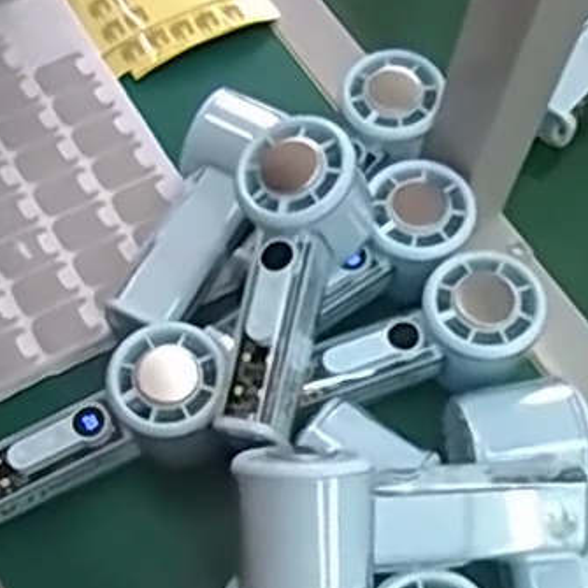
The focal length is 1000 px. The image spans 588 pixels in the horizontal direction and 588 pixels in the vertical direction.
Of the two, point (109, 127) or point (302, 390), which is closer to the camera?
point (302, 390)

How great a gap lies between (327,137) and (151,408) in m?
0.150

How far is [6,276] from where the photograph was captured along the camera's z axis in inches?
21.11

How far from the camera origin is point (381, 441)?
0.459 m

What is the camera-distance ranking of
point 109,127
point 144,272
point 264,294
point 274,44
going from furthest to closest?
point 274,44 → point 109,127 → point 144,272 → point 264,294

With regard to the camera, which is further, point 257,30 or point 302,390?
point 257,30

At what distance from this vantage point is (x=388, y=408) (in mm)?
528

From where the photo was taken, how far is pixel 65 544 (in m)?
0.492

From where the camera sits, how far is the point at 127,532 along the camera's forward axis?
50.3 centimetres

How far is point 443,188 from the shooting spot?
0.526 metres

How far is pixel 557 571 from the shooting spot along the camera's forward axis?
1.509ft

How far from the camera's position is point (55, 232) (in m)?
0.555

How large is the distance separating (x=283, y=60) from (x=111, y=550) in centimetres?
33.7

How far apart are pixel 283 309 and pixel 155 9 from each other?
0.280m

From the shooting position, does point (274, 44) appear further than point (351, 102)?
Yes

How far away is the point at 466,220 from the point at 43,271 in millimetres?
227

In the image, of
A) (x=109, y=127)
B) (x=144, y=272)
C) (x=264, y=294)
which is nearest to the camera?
(x=264, y=294)

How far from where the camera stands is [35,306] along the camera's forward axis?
52.8cm

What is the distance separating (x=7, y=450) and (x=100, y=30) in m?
0.302

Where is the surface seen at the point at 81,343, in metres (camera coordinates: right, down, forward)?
(-0.113, 0.026, 0.520)

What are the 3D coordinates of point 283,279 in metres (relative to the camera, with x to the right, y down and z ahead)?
(-0.006, -0.006, 0.458)

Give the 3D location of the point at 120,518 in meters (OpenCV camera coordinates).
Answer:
(-0.089, 0.115, 0.499)

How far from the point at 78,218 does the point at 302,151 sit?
15.4 centimetres
